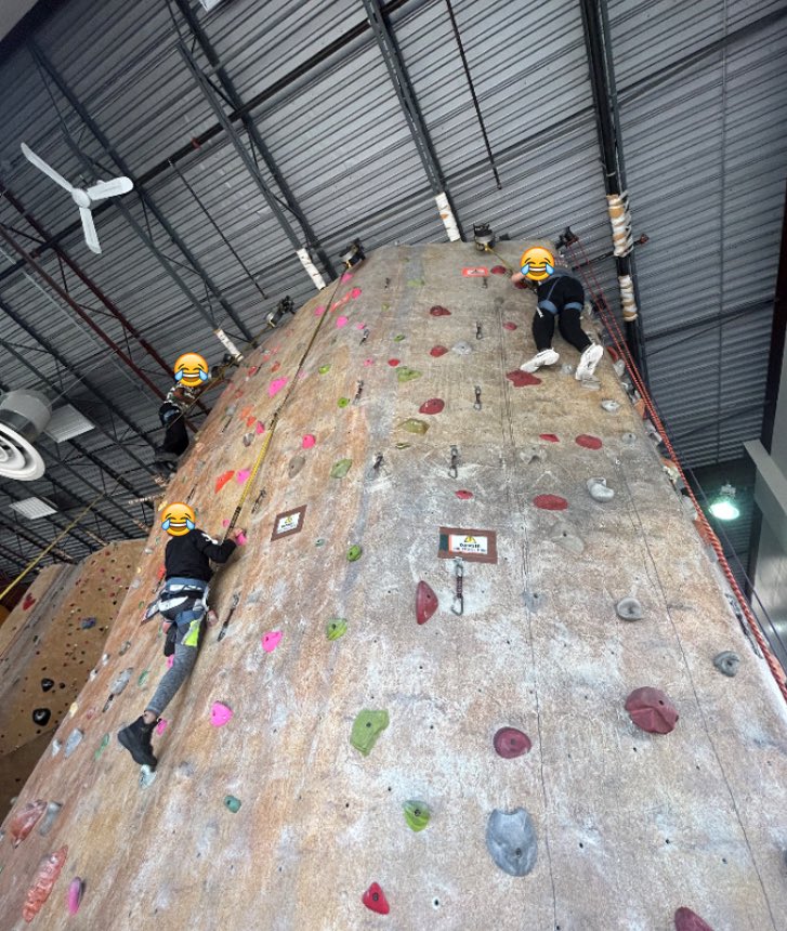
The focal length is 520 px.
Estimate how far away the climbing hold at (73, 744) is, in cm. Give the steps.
Opposite edges: (82, 731), (64, 755)
True size ≈ 20.8 cm
Size in the image = √((82 − 64)² + (755 − 731)²) = 30 px
Depth = focal length × true size / size in the image = 520 × 20.8 / 30 = 360.5 cm
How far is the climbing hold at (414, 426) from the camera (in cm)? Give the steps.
Opposite edges: (401, 422), (428, 429)
True size ≈ 20.1 cm
Size in the image = √((428 − 401)² + (429 − 422)²) = 28 px
Depth = focal length × true size / size in the image = 520 × 20.1 / 28 = 373.3 cm
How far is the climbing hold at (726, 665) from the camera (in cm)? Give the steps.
Opposite edges: (712, 663), (740, 663)
True size ≈ 11.5 cm
Size in the image = 740 − 712 = 28 px
Depth = focal length × true size / size in the image = 520 × 11.5 / 28 = 213.6 cm
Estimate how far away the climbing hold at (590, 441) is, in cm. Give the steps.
Opposite edges: (575, 438), (602, 446)
True size ≈ 18.9 cm
Size in the image = √((602 − 575)² + (446 − 438)²) = 28 px
Depth = focal length × true size / size in the image = 520 × 18.9 / 28 = 351.0 cm
